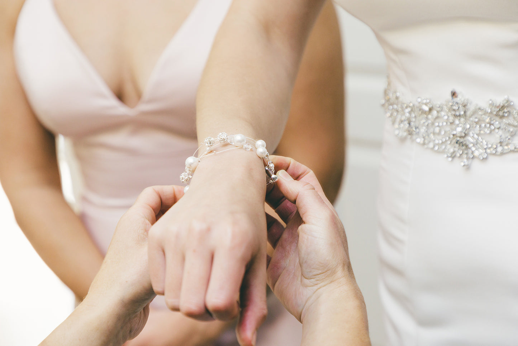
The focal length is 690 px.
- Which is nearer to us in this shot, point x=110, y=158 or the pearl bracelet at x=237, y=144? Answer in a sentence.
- In this photo, of point x=110, y=158 and the pearl bracelet at x=237, y=144, the one closer to the camera is the pearl bracelet at x=237, y=144.
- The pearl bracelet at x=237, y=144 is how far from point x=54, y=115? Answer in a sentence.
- The Euclidean distance from point x=54, y=115 to the pearl bracelet at x=237, y=144 measures 12.2 inches.
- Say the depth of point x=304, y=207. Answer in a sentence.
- The range from the camera to point x=304, y=207 is 21.4 inches.
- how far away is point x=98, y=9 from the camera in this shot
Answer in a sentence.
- Point x=98, y=9 is at a depth of 31.1 inches.
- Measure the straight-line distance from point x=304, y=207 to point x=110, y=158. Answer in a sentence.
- Point x=110, y=158 lies at a distance from point x=304, y=207 of about 12.9 inches.
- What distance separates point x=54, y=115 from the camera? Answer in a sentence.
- From the viewpoint of this photo, point x=54, y=115 is 30.5 inches away.
